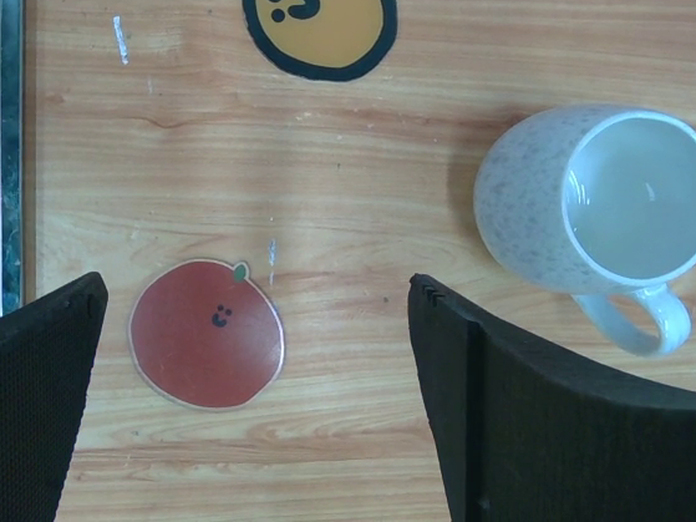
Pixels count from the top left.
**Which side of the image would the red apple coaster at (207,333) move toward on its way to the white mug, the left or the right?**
Right.

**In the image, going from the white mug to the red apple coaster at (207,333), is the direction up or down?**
Down.

